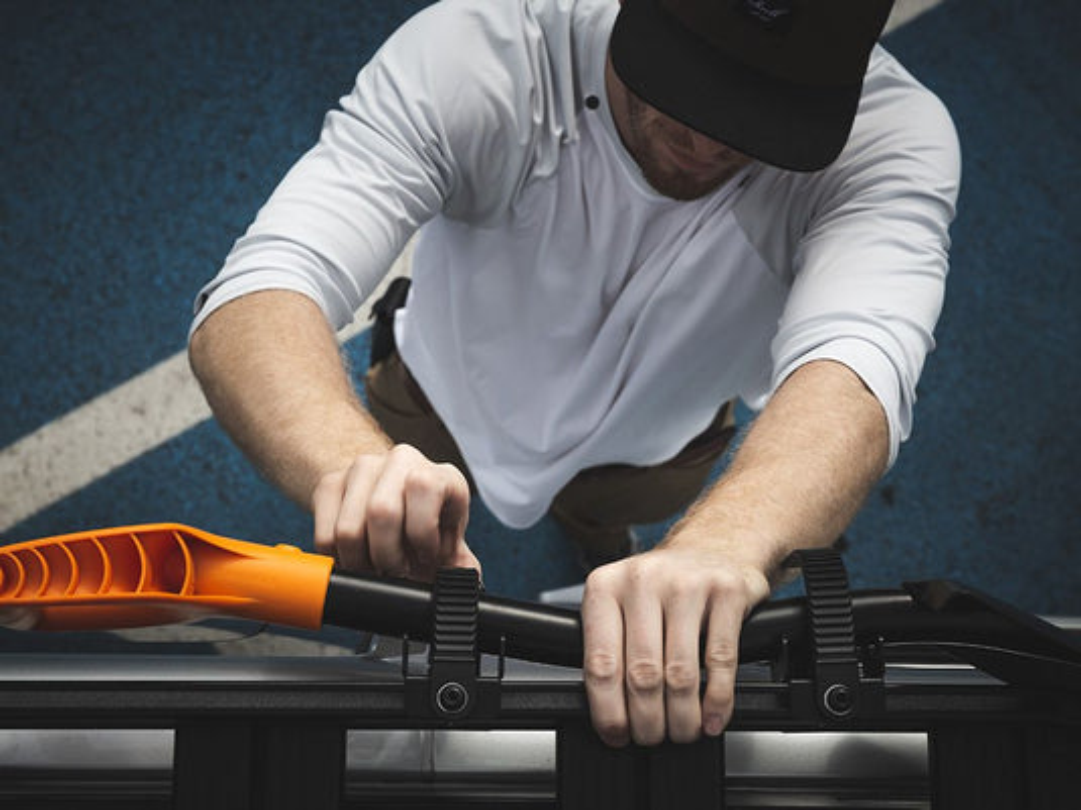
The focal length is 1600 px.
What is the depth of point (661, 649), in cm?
76.2
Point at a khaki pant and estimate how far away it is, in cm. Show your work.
Location: (591, 487)
Opposite edges: (372, 411), (692, 499)
Span in the image = √((692 − 372)² + (499 − 411)²) = 332 px
Real span ≈ 36.0 cm
Distance = focal length × real span ÷ span in the image = 1600 × 36.0 ÷ 332 = 173.5 cm
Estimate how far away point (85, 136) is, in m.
2.00
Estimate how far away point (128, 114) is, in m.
2.00
